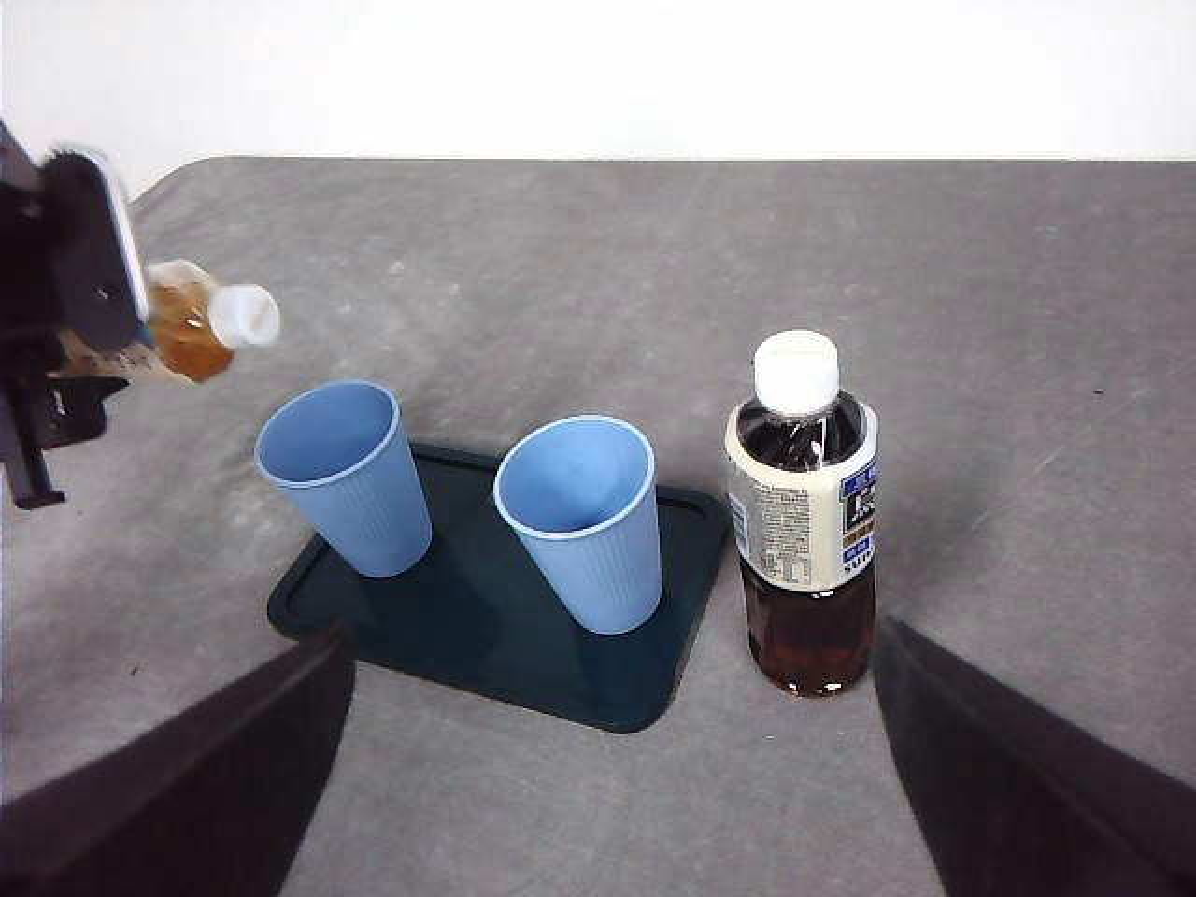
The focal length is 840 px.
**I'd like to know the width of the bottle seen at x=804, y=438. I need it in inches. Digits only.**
2.3

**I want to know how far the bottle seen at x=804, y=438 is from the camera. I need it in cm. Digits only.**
31.7

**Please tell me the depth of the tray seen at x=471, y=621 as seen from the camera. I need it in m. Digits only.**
0.495

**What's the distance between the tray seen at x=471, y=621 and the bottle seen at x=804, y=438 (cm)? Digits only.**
25.8

